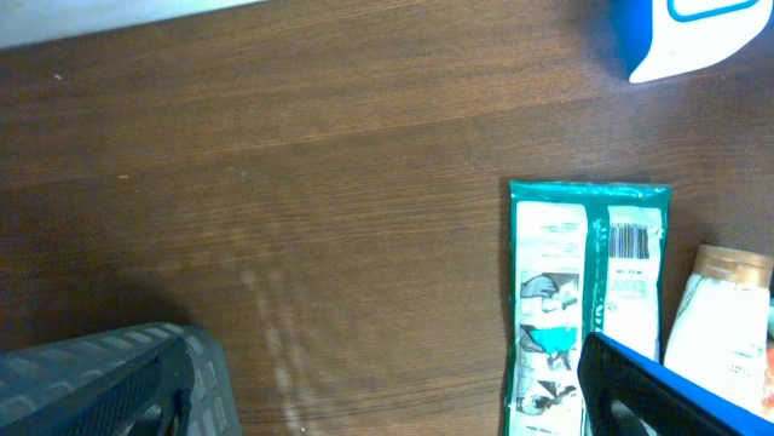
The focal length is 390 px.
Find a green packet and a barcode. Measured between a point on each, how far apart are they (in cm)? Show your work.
Green packet: pixel (587, 228), depth: about 34.6 cm
Barcode: pixel (627, 234), depth: about 34.4 cm
Difference in the image plane: about 3.5 cm
Depth difference = 34.6 - 34.4 = 0.2 cm
Distance = sqrt(difference in the image plane^2 + depth difference^2) = sqrt(3.5^2 + 0.2^2) = 3.5 cm
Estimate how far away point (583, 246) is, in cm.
34.5
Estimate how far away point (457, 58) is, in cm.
37.9
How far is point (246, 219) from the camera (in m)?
0.385
